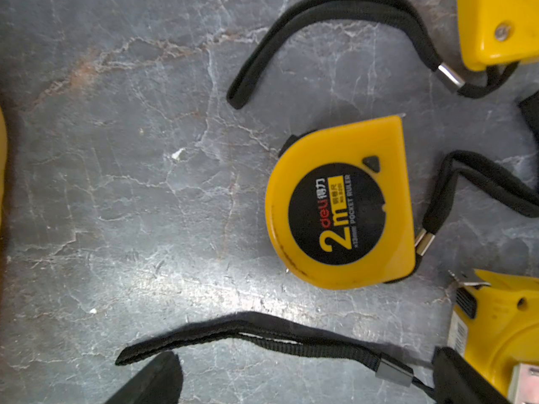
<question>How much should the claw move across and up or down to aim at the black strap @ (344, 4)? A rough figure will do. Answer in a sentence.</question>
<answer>Move the gripper 2 centimeters right and 11 centimeters up.</answer>
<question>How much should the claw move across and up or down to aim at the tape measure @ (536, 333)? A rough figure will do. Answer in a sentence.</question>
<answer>Move the gripper 8 centimeters right and 0 centimeters up.</answer>
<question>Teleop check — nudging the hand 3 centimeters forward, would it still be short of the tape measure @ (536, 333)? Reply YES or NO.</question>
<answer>NO</answer>
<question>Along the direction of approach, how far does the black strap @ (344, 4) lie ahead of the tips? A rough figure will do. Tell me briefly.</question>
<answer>Close to 7 centimeters.</answer>
